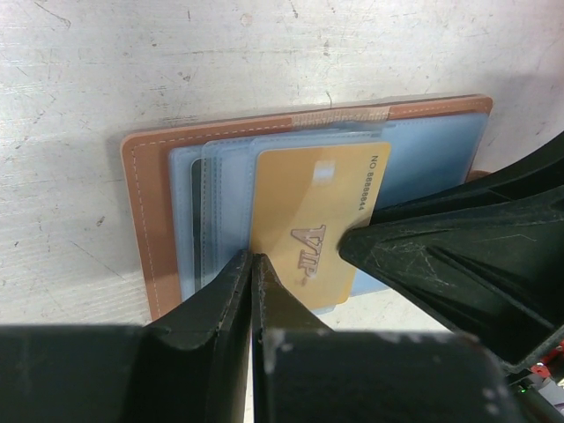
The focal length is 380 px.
The separation between the fingertips and the card near (317,182) measures 4 cm.
